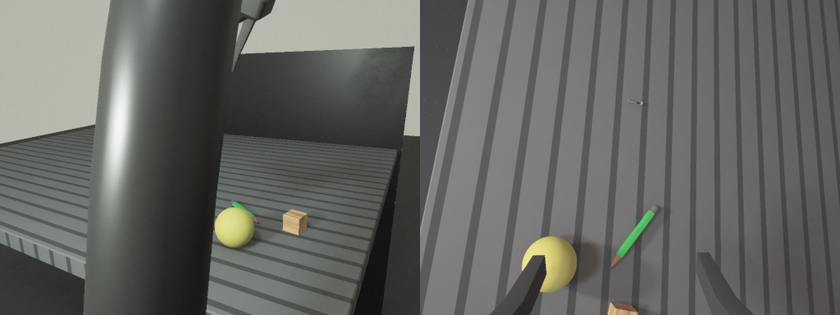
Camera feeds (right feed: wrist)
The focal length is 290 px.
[request] which way to nudge the arm for the bolt, left or right
[A] right
[B] left
[reply] A
[request] What advance is still needed to bring the fingertips level with the ball?
[A] 141mm
[B] 469mm
[C] 257mm
[reply] A
[request] In 3D, how far are the fingertips from the pencil?
[A] 239mm
[B] 150mm
[reply] A
[request] In which lateral direction, left or right, does the ball sit relative to the gripper?
[A] left
[B] right
[reply] A
[request] What's the approach distance from the fingertips to the bolt?
[A] 158mm
[B] 567mm
[C] 299mm
[D] 83mm
[reply] C
